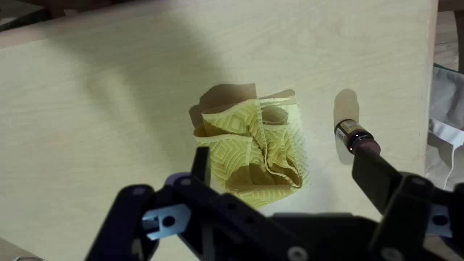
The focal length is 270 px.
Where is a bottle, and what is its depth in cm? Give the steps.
Location: (356, 138)
Opposite edges: (347, 148), (367, 131)
Apparent size = √((367 − 347)² + (148 − 131)²) = 26 px
Physical size ≈ 4.4 cm
Distance = focal length × physical size ÷ apparent size = 270 × 4.4 ÷ 26 = 45.7 cm
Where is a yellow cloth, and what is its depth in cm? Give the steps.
Location: (250, 131)
Opposite edges: (241, 102), (266, 203)
Apparent size = √((266 − 241)² + (203 − 102)²) = 104 px
Physical size ≈ 20.2 cm
Distance = focal length × physical size ÷ apparent size = 270 × 20.2 ÷ 104 = 52.4 cm
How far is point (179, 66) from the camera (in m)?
0.471
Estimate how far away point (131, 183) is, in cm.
56.4
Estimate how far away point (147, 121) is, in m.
0.510
